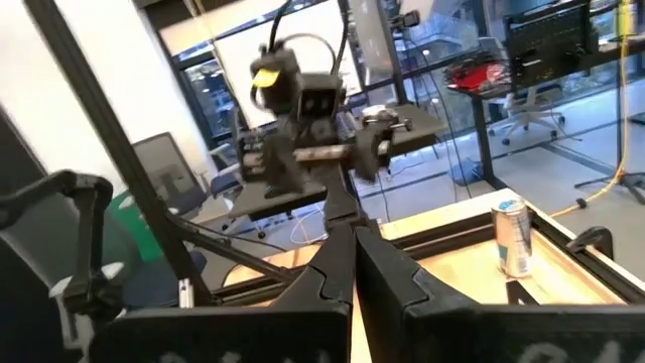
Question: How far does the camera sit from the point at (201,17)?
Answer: Approximately 131.7 in.

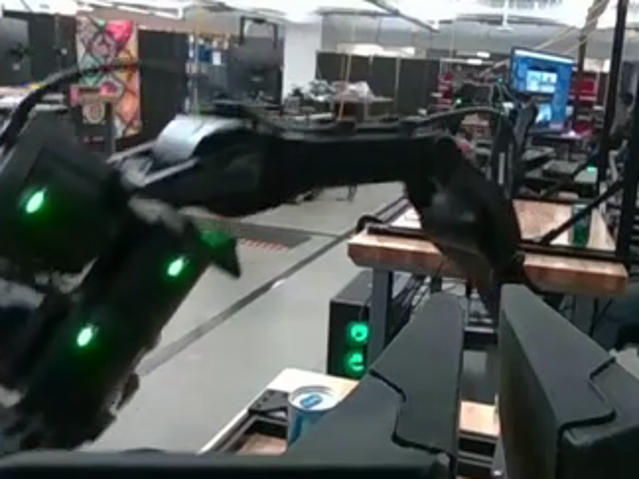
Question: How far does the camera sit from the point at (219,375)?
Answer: Approximately 119.8 in.

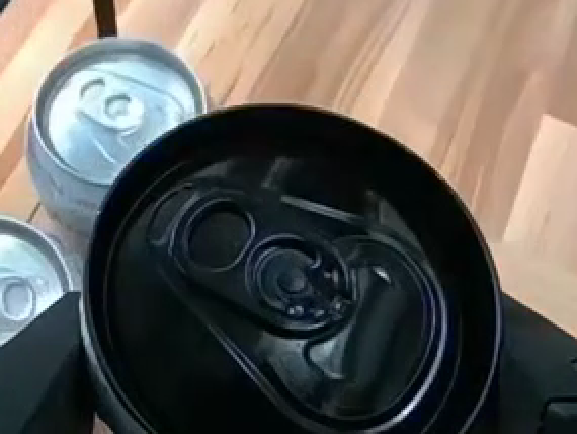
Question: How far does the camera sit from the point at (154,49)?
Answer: Approximately 8.3 in.

